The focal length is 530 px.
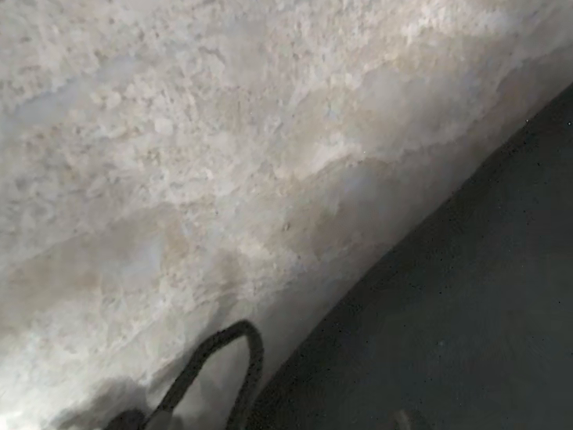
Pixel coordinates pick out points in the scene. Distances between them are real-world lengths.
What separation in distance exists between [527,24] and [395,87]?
2.17 inches

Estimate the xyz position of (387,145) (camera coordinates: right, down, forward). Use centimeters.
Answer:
(2.8, -1.9, 14.6)

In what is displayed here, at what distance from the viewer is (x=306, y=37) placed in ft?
0.407

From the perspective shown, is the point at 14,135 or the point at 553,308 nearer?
the point at 14,135

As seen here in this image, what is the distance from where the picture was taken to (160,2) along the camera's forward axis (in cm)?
10.5

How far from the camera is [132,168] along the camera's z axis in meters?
0.113

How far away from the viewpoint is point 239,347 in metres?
0.142

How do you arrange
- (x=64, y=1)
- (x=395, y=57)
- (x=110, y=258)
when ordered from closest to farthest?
(x=64, y=1) < (x=110, y=258) < (x=395, y=57)

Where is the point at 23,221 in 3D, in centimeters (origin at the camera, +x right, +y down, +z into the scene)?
(-5.2, 0.1, 10.6)

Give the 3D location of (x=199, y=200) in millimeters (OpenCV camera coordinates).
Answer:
(-20, -4, 123)

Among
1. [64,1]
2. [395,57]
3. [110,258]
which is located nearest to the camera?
[64,1]

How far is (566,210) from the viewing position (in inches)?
5.31

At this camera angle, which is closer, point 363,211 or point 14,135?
point 14,135

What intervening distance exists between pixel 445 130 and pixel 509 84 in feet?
0.097

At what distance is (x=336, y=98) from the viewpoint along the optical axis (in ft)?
0.437

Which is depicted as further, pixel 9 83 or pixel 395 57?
pixel 395 57

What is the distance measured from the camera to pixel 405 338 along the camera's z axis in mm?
130

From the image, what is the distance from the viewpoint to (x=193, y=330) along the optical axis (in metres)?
0.134

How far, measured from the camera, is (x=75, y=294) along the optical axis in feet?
0.381

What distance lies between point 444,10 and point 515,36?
0.032 meters

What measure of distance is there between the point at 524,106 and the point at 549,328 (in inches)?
2.69

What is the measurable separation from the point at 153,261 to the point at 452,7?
0.103 meters

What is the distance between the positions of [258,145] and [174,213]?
25mm
